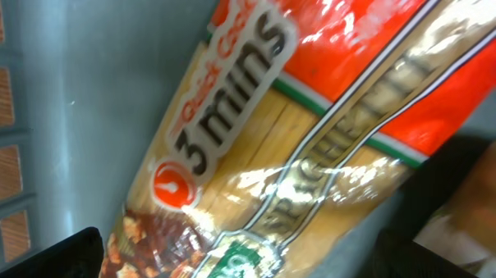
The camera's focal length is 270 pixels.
Query: Which way should the end effector shift to line up with the packet near column 332, row 86, left or right?
Result: right
Query: In the wrist cam, what up/down offset separates the end effector's pointing axis from the packet near column 332, row 86? (in cm)
Result: 5.5 cm up
Query: How far away from the viewer does the packet near column 332, row 86 sit? (in cm)
Result: 7.3 cm
